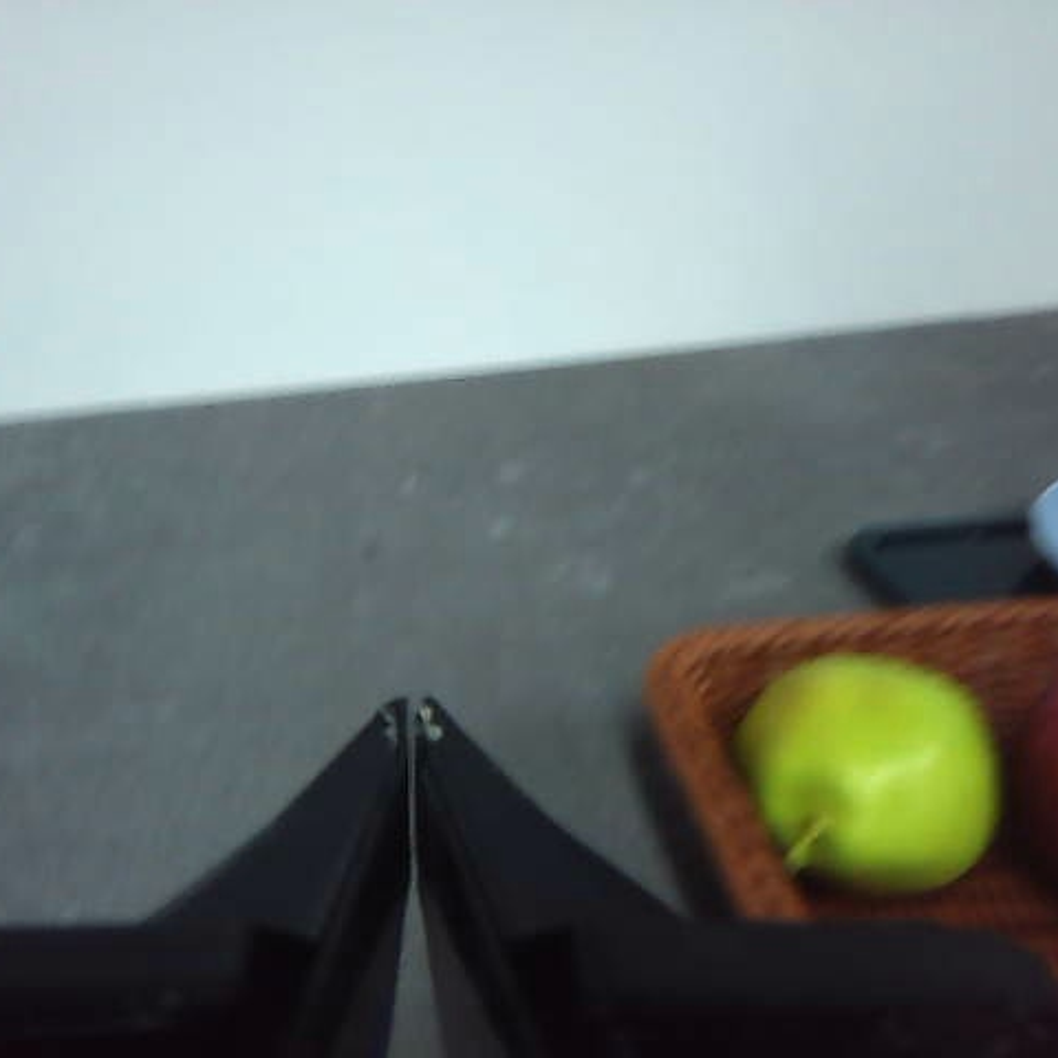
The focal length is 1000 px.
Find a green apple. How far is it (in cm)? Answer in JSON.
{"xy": [867, 750], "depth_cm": 28.7}
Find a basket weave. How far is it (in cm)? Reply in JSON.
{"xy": [1003, 649], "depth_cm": 36.5}
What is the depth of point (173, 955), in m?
0.06
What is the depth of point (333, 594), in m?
0.53
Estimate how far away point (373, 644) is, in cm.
48.7
